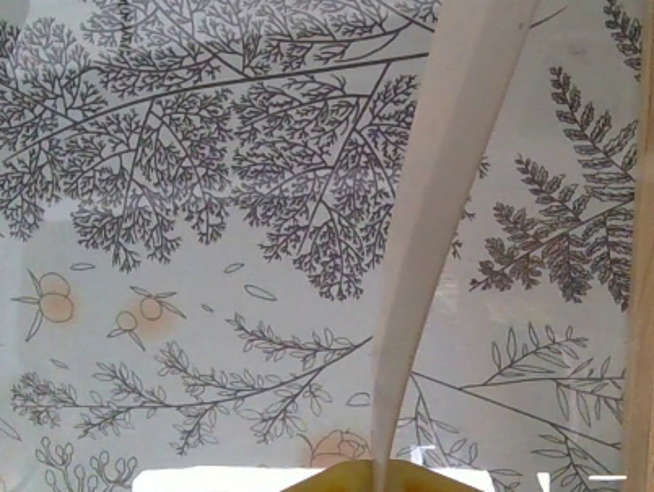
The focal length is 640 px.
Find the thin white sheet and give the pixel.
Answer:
(492, 72)

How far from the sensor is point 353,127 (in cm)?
15.3

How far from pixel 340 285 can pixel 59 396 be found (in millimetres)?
97

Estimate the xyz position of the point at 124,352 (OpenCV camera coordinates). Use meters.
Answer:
(-0.058, 0.031, 0.186)

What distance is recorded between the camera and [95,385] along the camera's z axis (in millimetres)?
191

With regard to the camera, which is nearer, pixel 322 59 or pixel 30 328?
pixel 322 59

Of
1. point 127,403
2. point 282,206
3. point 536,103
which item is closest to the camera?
point 536,103

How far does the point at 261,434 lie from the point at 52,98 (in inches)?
4.22

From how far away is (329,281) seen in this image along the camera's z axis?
0.164 m

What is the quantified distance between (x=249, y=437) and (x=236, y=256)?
0.173 ft

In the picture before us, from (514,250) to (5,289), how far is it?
0.477 feet

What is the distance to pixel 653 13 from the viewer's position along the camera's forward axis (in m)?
0.130

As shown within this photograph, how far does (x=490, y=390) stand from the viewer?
0.523ft

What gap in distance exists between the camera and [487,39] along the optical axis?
0.446 ft

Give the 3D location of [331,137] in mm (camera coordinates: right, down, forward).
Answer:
(1, -26, 155)

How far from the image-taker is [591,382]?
0.152 m

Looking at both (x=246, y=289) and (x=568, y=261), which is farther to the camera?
(x=246, y=289)

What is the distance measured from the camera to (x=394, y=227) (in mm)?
155
